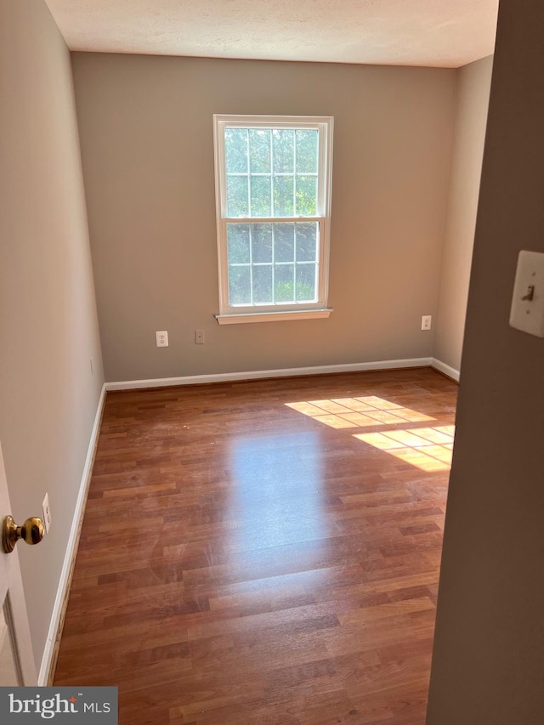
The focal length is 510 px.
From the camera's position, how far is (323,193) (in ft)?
13.4

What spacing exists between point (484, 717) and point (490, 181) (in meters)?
0.99

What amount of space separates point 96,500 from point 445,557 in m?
2.07

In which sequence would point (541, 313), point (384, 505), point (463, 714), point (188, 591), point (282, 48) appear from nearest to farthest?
point (541, 313) < point (463, 714) < point (188, 591) < point (384, 505) < point (282, 48)

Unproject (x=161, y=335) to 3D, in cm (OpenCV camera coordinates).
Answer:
(-88, -22, 411)

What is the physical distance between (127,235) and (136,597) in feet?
8.76

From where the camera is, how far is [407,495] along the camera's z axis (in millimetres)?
2715

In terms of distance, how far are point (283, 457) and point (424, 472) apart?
82 centimetres

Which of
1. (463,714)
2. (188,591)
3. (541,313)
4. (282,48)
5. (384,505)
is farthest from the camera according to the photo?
(282,48)

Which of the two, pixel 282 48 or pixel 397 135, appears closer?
pixel 282 48

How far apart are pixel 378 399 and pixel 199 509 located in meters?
1.90

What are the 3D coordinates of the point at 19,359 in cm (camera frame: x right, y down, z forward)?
(-79, -1, 162)

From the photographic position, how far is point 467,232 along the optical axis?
161 inches

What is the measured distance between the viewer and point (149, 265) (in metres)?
3.94

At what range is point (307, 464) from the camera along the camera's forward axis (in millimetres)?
3023

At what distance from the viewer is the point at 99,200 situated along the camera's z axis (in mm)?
3732

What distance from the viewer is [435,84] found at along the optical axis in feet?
13.2

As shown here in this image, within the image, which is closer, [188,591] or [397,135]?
[188,591]

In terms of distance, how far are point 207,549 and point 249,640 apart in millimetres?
542

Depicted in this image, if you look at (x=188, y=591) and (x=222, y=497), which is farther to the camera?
(x=222, y=497)

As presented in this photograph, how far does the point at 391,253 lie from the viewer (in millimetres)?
4348

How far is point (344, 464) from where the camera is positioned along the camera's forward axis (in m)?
3.02

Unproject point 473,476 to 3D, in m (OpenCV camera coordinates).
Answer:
(0.38, 0.21, 0.96)
